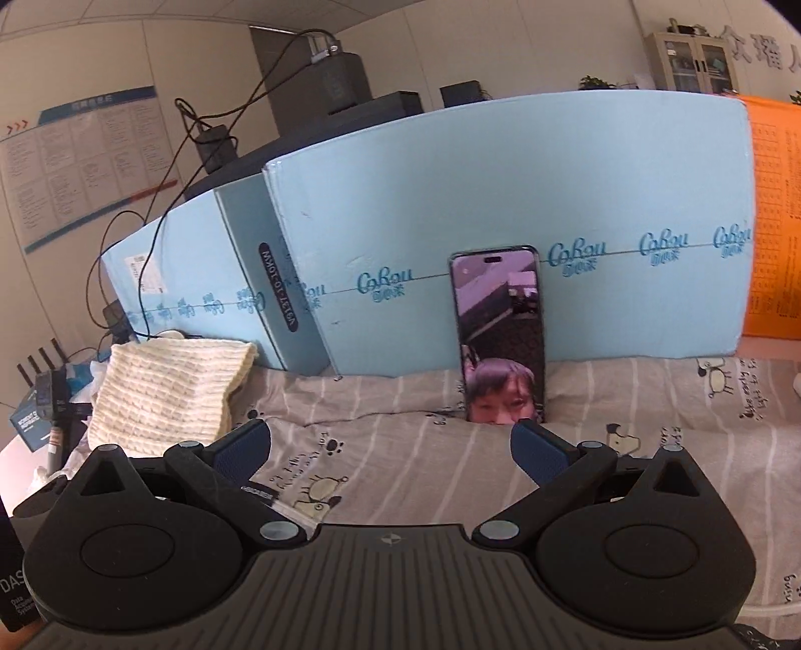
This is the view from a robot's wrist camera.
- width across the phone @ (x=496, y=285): 0.073 m
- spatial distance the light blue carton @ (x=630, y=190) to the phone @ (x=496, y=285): 0.145 m
